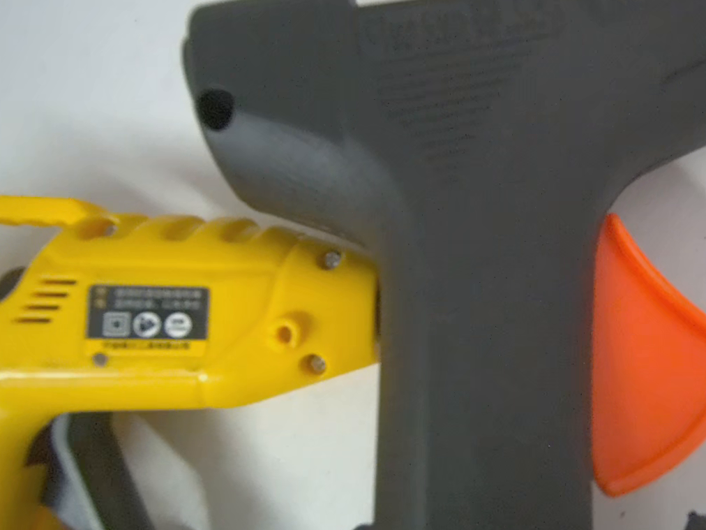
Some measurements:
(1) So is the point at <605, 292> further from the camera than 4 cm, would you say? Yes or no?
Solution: Yes
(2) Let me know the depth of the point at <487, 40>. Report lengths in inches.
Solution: 3.2 in
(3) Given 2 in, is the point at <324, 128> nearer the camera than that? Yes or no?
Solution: No
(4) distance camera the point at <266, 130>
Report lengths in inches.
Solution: 3.4 in
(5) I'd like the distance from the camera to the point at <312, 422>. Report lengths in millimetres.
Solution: 126 mm
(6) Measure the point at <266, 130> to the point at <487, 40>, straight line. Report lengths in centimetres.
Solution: 4.2 cm
